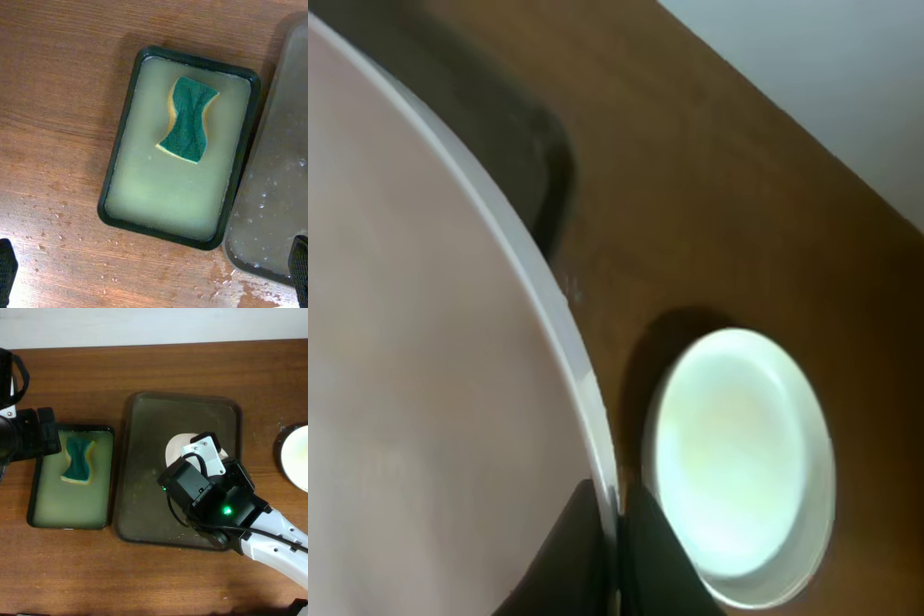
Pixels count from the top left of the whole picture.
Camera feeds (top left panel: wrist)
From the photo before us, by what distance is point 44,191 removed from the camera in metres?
0.441

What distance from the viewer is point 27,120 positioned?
17.60 inches

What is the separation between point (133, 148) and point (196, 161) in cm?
10.1

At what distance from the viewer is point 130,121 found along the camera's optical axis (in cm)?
43.8

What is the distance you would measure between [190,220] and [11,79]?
1.200 feet

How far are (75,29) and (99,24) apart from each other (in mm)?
39

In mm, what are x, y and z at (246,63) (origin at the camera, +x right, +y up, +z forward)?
(148, 145, 444)

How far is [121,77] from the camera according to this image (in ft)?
1.468

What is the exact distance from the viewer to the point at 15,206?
0.442 m

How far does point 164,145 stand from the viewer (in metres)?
0.416

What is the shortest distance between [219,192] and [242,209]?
0.045m

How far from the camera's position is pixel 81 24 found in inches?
17.94

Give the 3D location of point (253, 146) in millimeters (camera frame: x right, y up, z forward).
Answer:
(156, 11, 437)

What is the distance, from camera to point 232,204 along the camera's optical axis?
431mm
